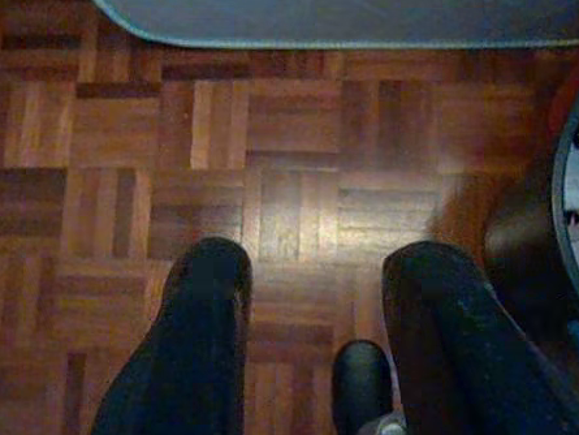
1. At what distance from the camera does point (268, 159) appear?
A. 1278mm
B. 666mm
B. 666mm
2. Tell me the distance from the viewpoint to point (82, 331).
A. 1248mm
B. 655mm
B. 655mm
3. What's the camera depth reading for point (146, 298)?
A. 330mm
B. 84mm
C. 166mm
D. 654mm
D. 654mm
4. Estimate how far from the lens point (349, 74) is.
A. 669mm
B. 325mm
A. 669mm
